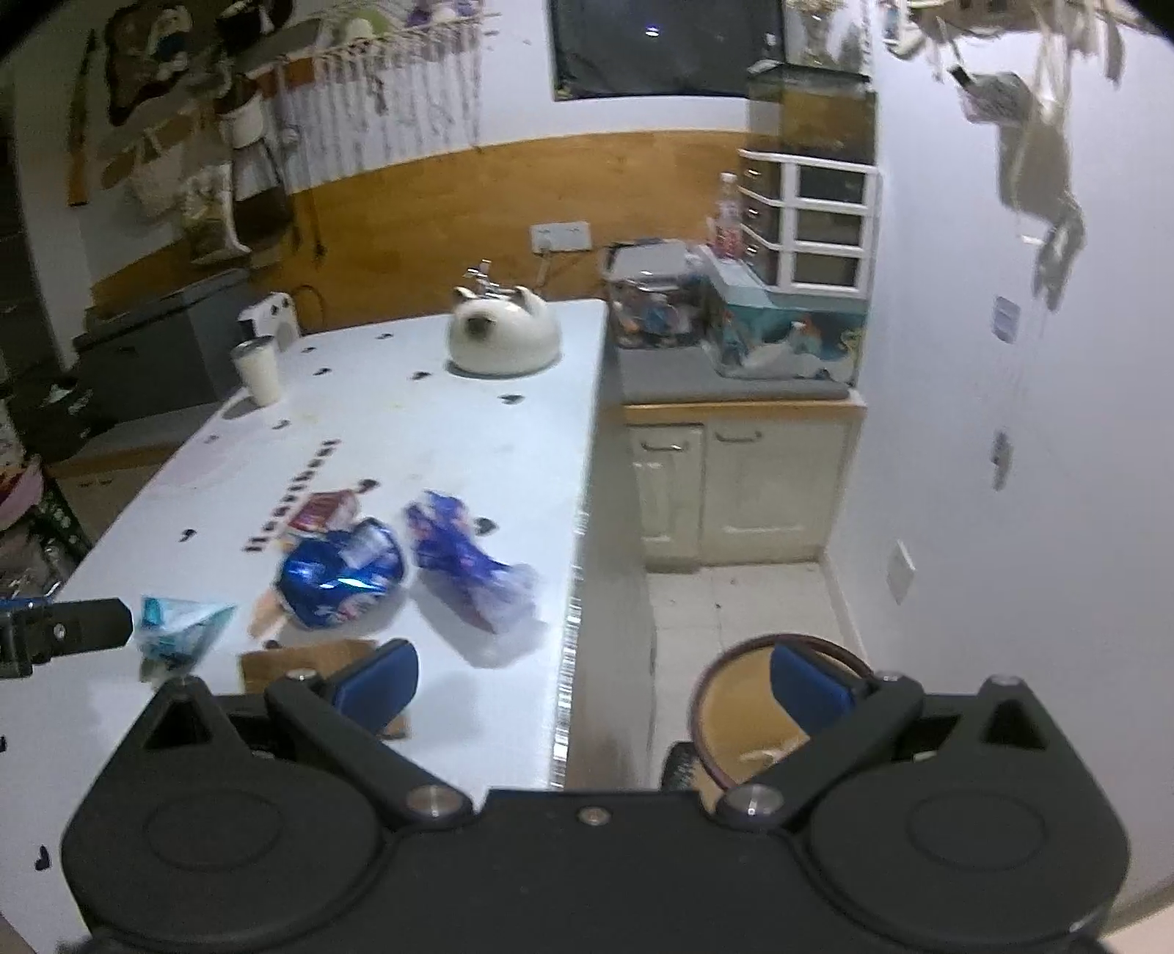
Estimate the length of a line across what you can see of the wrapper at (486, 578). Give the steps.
Actual span: about 13.6 cm
Edge pixels: (409, 504), (534, 624)
Apparent span = sqrt((534 - 409)^2 + (624 - 504)^2) = 173 px
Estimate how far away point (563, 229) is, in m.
1.454
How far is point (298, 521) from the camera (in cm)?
48.9
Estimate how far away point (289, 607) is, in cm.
37.4
